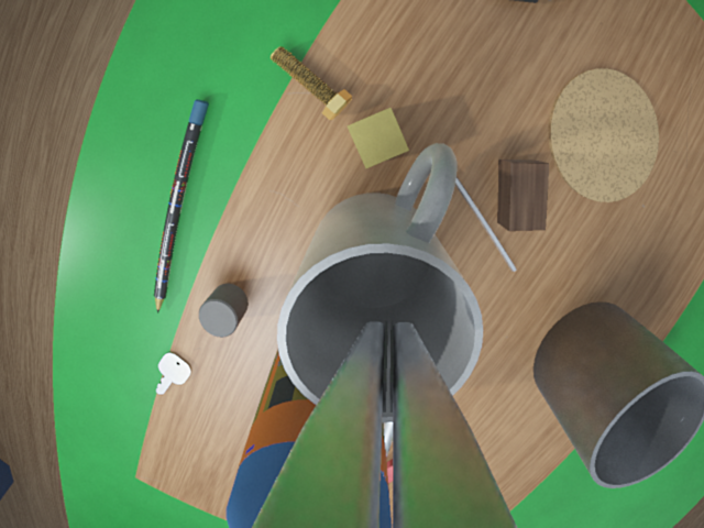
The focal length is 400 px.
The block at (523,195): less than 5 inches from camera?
Nope
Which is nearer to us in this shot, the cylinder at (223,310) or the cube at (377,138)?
The cube
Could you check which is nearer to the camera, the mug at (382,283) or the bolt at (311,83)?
The bolt
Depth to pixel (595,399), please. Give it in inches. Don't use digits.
Seven inches
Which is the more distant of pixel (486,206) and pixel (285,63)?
Pixel (486,206)
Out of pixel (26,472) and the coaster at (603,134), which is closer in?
The coaster at (603,134)
